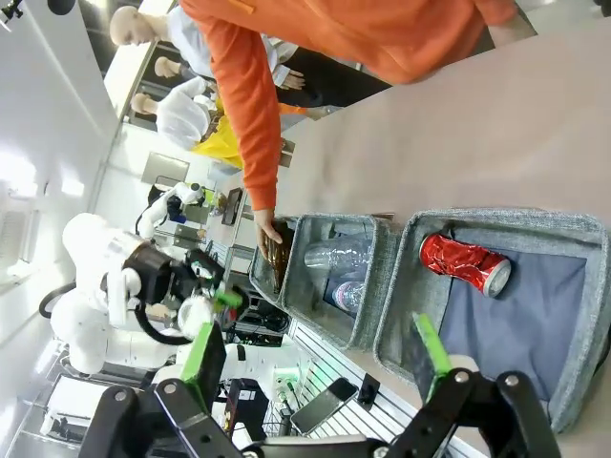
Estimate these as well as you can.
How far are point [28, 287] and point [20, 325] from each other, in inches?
approximately 15.6 in
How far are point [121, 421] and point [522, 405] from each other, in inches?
approximately 4.8 in
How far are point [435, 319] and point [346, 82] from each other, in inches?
approximately 45.0 in
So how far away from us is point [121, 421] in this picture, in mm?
approximately 83 mm
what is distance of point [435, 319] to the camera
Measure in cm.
approximately 46.6 cm
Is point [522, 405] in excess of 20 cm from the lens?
no
